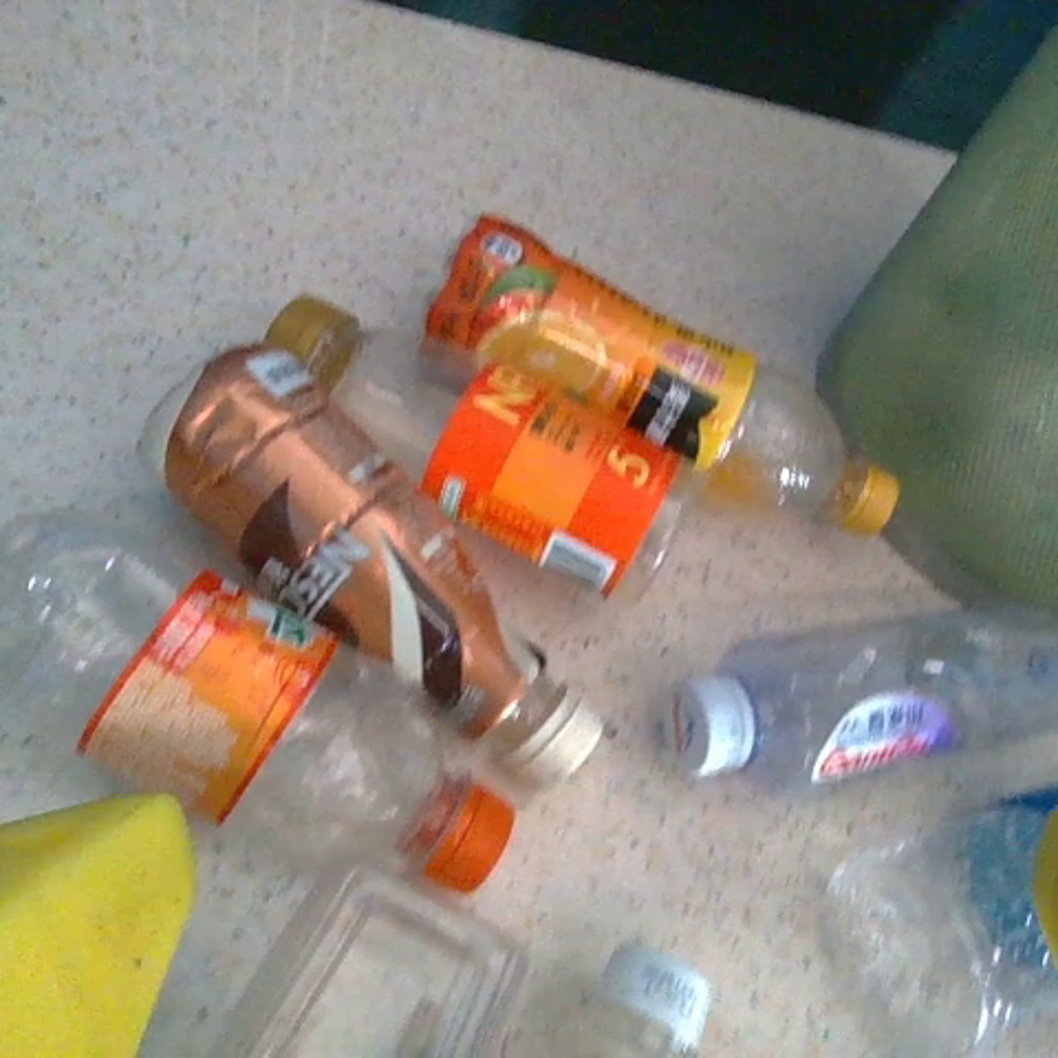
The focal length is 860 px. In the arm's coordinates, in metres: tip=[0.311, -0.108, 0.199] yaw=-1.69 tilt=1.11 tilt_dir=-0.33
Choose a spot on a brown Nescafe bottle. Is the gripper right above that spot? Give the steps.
Brown Nescafe bottle: at (342, 541)
Going straight down, the gripper lands at: (392, 979)
Gap right in the picture ≈ -0.029 m
Gap up in the picture ≈ 0.111 m
Picture right, in the arm's axes = (cos(yaw), sin(yaw)) = (cos(-1.69), sin(-1.69)) = (-0.119, -0.993)
Picture up, in the arm's axes = (-sin(yaw), cos(yaw)) = (0.993, -0.119)
Move = gap right × picture right + gap up × picture up = -0.029 × (-0.119, -0.993) + 0.111 × (0.993, -0.119) = (0.114, 0.016) m
Target = tip + move = (0.311, -0.108) + (0.114, 0.016) = (0.425, -0.092) m
Length of the move = √(0.114² + 0.016²) = 0.115 m
Lined up (within 0.02 m)? 0.115 ≥ 0.02, so no
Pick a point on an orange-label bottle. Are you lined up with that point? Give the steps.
Orange-label bottle: at (534, 468)
Going straight down, the gripper lands at: (392, 979)
Gap right in the picture ≈ 0.025 m
Gap up in the picture ≈ 0.152 m
Picture right, in the arm's axes = (cos(yaw), sin(yaw)) = (cos(-1.69), sin(-1.69)) = (-0.119, -0.993)
Picture up, in the arm's axes = (-sin(yaw), cos(yaw)) = (0.993, -0.119)
Move = gap right × picture right + gap up × picture up = 0.025 × (-0.119, -0.993) + 0.152 × (0.993, -0.119) = (0.148, -0.043) m
Target = tip + move = (0.311, -0.108) + (0.148, -0.043) = (0.459, -0.151) m
Length of the move = √(0.148² + (-0.043)²) = 0.154 m
Lined up (within 0.02 m)? 0.154 ≥ 0.02, so no
